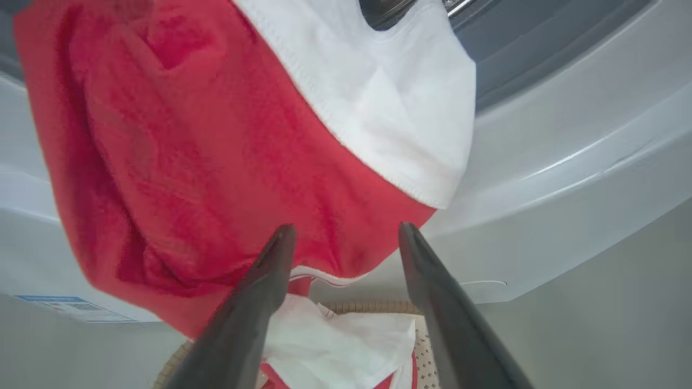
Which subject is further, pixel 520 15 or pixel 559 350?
pixel 559 350

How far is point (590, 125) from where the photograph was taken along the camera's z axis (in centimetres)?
14.4

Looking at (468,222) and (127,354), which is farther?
(127,354)

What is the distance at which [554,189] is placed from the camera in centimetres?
16.6

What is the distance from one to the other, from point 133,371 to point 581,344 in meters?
0.645

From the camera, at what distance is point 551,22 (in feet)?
0.335

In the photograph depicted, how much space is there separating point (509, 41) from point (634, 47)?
0.202ft

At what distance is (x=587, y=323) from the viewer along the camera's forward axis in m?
0.409

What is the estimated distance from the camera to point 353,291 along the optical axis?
0.275m

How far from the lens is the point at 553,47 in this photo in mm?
109

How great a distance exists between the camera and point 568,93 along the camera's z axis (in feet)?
0.431

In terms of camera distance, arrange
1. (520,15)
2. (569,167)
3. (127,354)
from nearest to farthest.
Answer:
(520,15), (569,167), (127,354)

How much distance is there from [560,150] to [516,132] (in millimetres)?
34

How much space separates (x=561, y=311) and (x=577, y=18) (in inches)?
19.37

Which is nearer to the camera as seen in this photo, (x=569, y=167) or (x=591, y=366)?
(x=569, y=167)

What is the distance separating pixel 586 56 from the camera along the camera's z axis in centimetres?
11.7

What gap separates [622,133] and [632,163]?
0.021 m

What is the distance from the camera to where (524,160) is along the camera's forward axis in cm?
16.4

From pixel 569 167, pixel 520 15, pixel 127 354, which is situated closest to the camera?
pixel 520 15

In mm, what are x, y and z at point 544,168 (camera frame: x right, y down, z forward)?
(125, -12, 165)

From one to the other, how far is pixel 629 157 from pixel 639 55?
0.059m

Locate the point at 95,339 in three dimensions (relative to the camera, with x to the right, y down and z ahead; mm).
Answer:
(-355, 214, 350)

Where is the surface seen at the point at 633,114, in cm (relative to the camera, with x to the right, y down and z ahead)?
(15.6, -4.0, 13.5)
